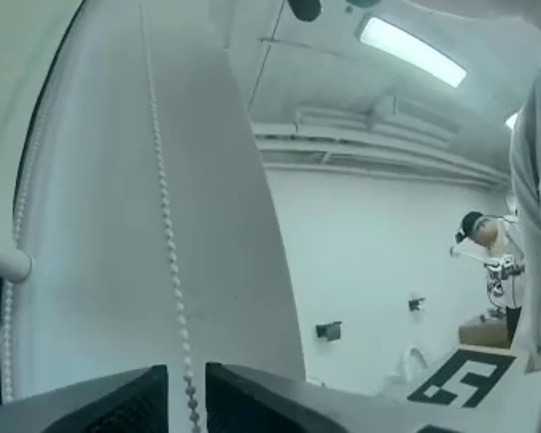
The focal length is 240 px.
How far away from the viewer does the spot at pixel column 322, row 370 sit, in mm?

1648 mm

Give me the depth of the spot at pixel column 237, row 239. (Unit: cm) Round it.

18 cm

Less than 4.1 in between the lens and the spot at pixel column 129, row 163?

No

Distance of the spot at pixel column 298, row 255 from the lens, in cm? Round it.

200 cm

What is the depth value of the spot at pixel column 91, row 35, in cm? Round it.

25 cm

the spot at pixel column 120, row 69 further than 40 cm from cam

No

